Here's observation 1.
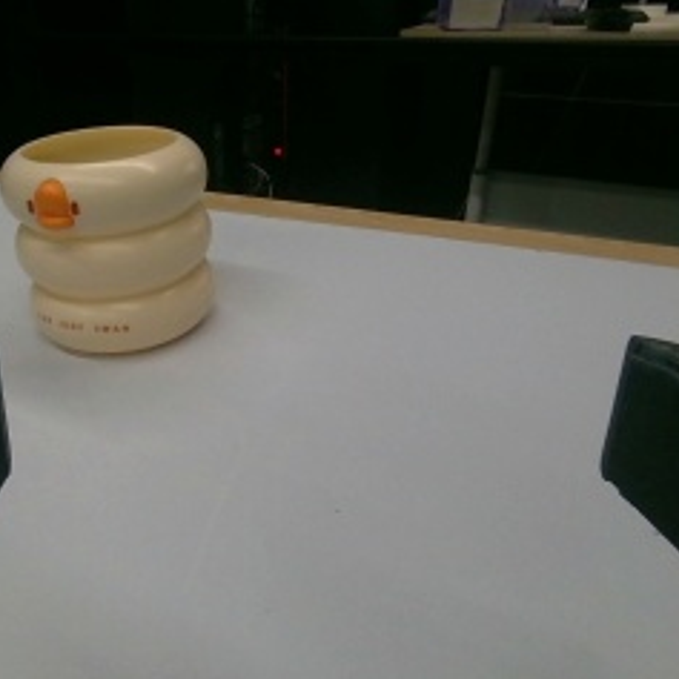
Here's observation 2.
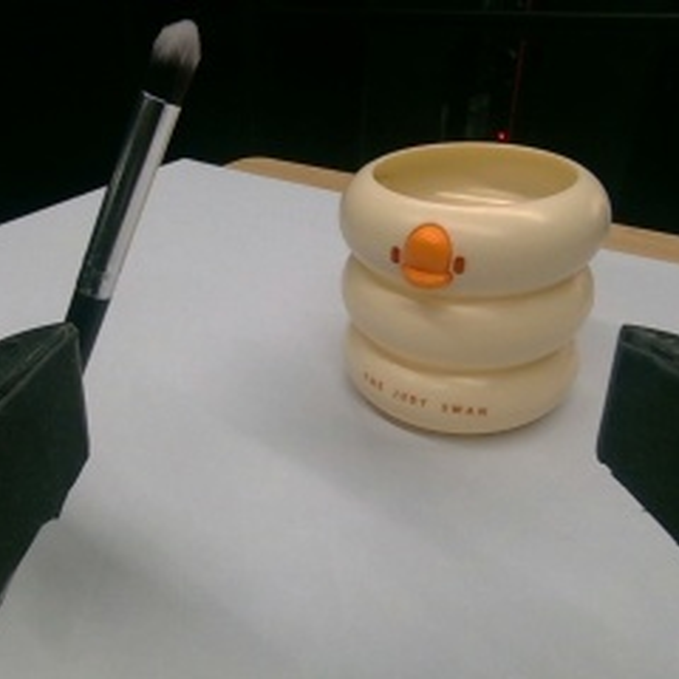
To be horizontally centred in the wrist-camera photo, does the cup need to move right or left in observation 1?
right

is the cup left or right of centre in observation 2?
right

